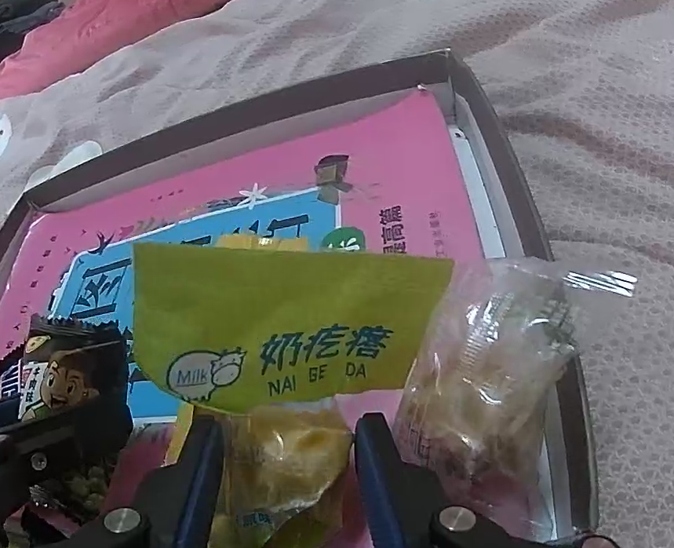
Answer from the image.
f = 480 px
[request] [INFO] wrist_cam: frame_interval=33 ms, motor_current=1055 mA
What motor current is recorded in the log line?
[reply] 1055 mA
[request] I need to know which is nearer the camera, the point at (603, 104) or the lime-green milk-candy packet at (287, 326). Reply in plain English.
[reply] That's the lime-green milk-candy packet at (287, 326).
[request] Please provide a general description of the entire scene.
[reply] A shallow, dark-rimmed box rests on pale, textured bedding and contains a pink and blue printed surface with Chinese characters. Several wrapped snacks are in it, including a green packet marked "NAI GE DA", a clear packet on the right and dark packets on the left. Two dark gripper fingers extend into the view from the bottom.
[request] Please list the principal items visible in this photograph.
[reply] Snack packets, a shallow box, printed pink-and-blue material, bedding, gripper fingers
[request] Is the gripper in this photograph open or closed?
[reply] The gripper is open, with its two fingers visibly apart.
